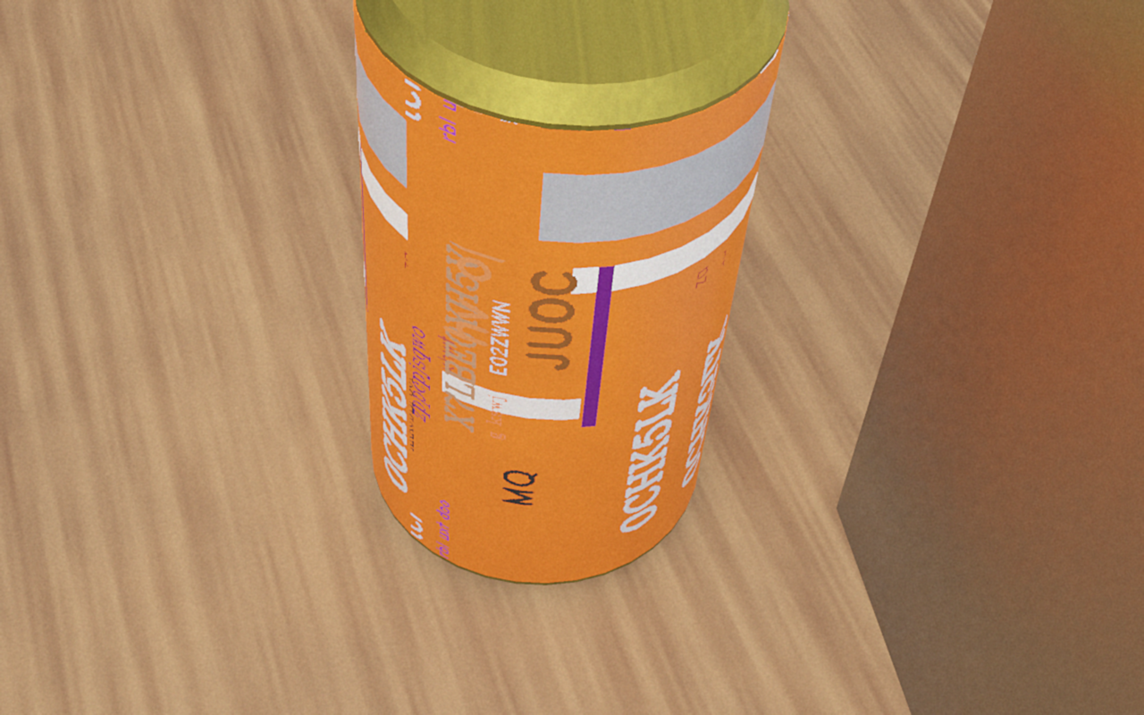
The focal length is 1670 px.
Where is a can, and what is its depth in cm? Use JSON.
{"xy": [552, 264], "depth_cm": 25.2}
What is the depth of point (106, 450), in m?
0.336
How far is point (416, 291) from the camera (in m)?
0.269
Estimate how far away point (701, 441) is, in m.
0.317
